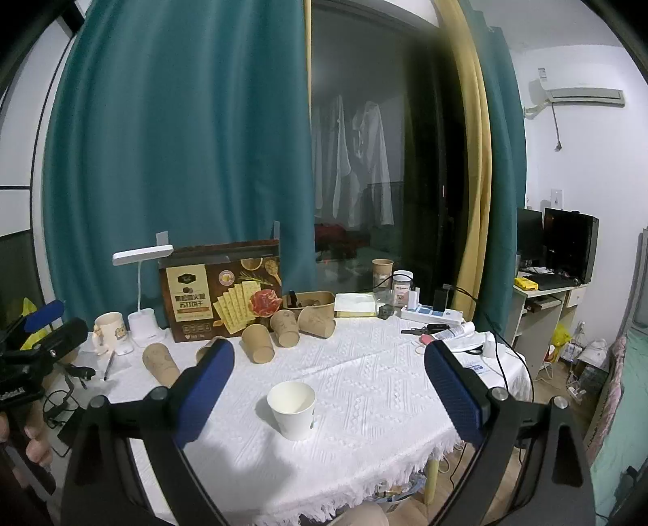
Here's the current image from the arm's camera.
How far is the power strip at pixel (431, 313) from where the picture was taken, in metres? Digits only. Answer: 0.732
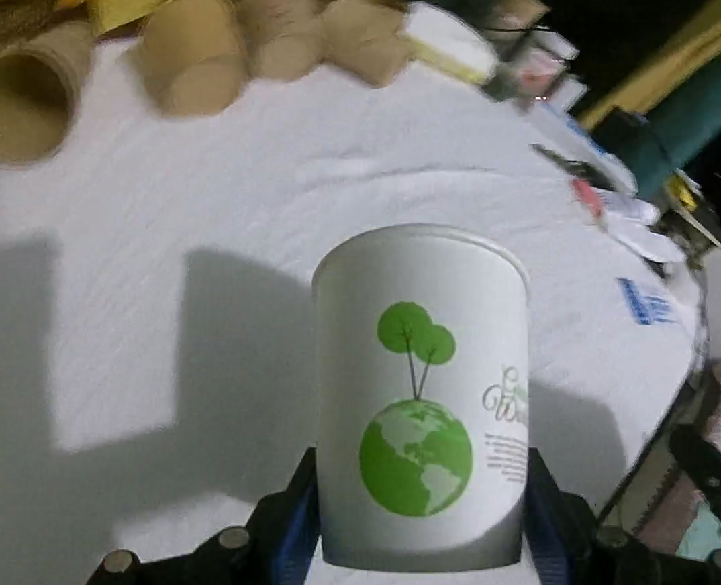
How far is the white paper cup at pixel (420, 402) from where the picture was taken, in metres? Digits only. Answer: 0.085
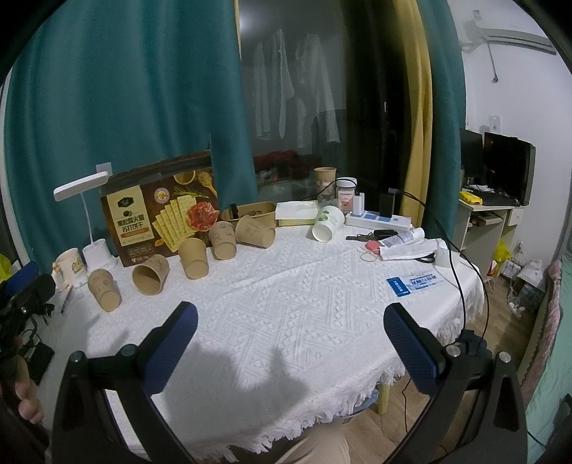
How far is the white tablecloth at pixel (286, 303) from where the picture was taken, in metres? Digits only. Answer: 0.393
